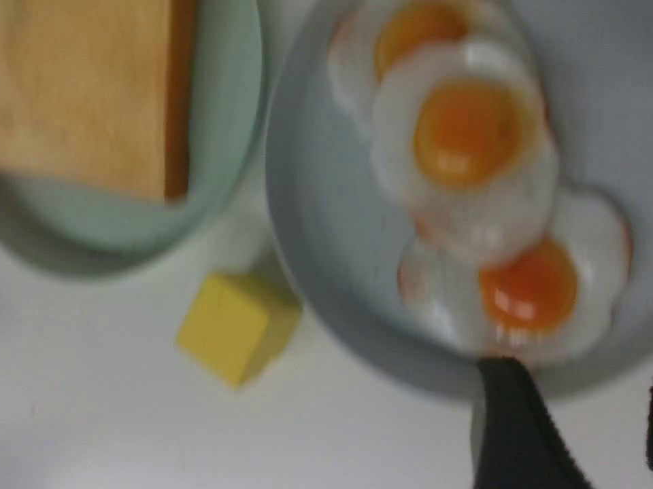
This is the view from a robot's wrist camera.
Input: Determine whether the spot at pixel (100, 75) is positioned at a distance of less than 670 millimetres from the camera.
[1] No
[2] Yes
Output: 2
Input: What is the distance between the camera and the spot at pixel (385, 301)?
[1] 269 millimetres
[2] 130 millimetres
[3] 30 millimetres
[4] 63 millimetres
Output: 1
Input: What's the depth to the spot at pixel (649, 181)?
[1] 475 millimetres
[2] 233 millimetres
[3] 969 millimetres
[4] 1974 millimetres
Output: 2
Input: I need to know if the spot at pixel (326, 331) is closer than 200 millimetres to the camera.
[1] Yes
[2] No
Output: 2
Input: What's the distance from my viewpoint to the spot at pixel (454, 99)?
[1] 436 millimetres
[2] 241 millimetres
Output: 2
Input: Tell me the distance from the viewpoint to the spot at pixel (235, 352).
[1] 407 millimetres
[2] 257 millimetres
Output: 2
Input: what is distance of the spot at pixel (313, 398) to the camera
[1] 282 millimetres
[2] 1039 millimetres
[3] 147 millimetres
[4] 542 millimetres
Output: 1
